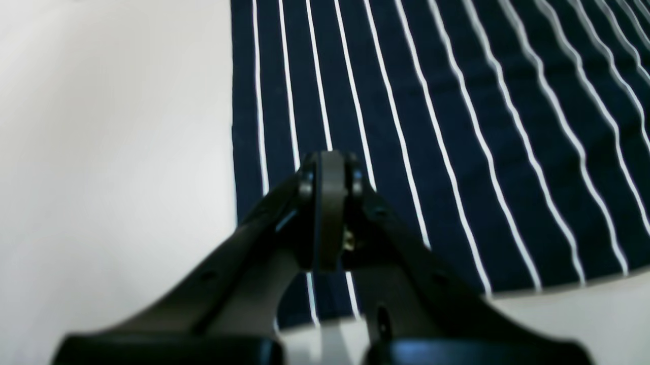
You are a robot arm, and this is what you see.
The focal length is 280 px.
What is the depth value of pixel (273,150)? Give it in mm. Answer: around 223 mm
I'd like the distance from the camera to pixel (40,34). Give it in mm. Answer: around 310 mm
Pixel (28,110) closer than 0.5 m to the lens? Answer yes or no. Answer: yes
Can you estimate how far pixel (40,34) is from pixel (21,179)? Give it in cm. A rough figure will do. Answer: around 19 cm
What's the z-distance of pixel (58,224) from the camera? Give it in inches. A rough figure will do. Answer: around 9 in
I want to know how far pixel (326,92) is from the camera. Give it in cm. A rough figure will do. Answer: around 23 cm
